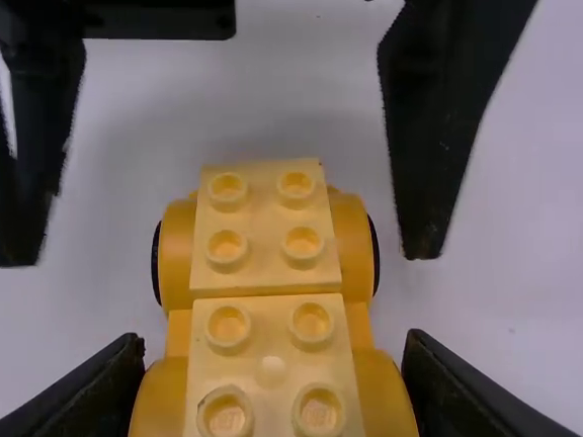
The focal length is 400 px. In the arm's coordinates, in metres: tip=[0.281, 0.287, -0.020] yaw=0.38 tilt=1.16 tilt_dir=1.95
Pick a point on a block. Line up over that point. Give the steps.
Block: pixel (271, 373)
Where the gripper would land: (274, 354)
Error right in the image ≈ -0.001 m
Error up in the image ≈ -0.010 m
Image right, in the arm's axes = (cos(yaw), sin(yaw)) = (cos(0.38), sin(0.38)) = (0.929, 0.371)
Image up, in the arm's axes = (-sin(yaw), cos(yaw)) = (-0.371, 0.929)
Move = error right × image right + error up × image up = -0.001 × (0.929, 0.371) + (-0.010) × (-0.371, 0.929) = (0.003, -0.010) m
New position = tip + move = (0.281, 0.287) + (0.003, -0.010) = (0.284, 0.277) m
Distance to move = √(0.003² + (-0.010)²) = 0.010 m
Already lined up (within 0.02 m)? 0.010 < 0.02, so yes
